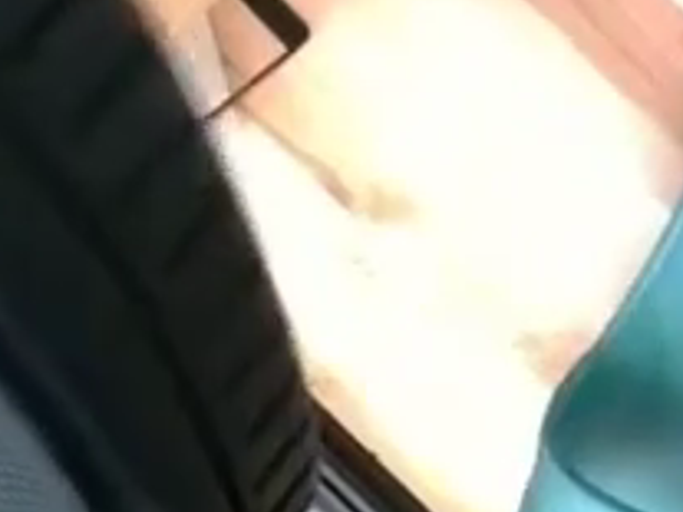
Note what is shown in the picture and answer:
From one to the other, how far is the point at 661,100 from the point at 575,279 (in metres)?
0.068

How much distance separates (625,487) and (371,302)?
0.130 metres

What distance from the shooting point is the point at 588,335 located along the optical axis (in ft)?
1.224

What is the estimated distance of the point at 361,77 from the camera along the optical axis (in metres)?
0.362

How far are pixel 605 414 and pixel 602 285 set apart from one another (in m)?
0.046

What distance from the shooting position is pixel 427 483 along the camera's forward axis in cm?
45.9

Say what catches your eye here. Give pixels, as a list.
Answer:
- ribbed black rubber (140,239)

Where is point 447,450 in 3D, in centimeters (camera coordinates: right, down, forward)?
(4.0, 7.8, 44.2)

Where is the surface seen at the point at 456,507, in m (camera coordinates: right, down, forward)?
(0.046, 0.105, 0.458)

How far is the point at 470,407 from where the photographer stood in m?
0.421

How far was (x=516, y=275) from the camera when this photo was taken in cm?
37.4

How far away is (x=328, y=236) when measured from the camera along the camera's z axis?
409 millimetres

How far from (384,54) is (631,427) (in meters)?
0.134

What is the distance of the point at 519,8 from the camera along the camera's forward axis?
1.055ft

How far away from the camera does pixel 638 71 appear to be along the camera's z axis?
314 mm
